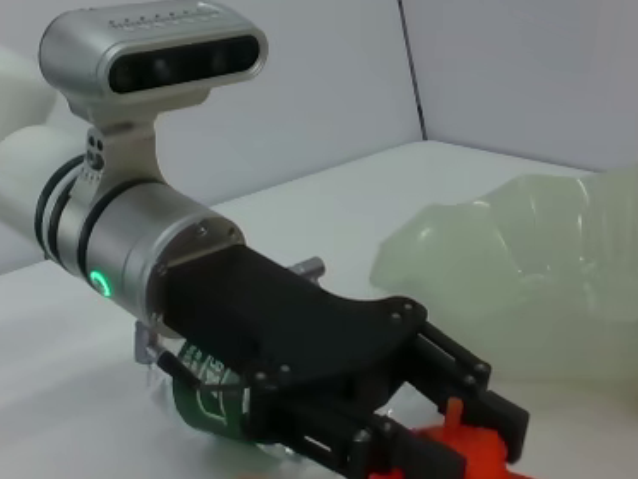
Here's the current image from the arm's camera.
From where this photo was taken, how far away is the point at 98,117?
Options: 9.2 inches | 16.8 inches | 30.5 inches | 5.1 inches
16.8 inches
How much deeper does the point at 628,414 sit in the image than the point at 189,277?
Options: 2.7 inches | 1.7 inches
2.7 inches
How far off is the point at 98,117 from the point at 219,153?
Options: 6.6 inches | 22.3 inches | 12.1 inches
22.3 inches
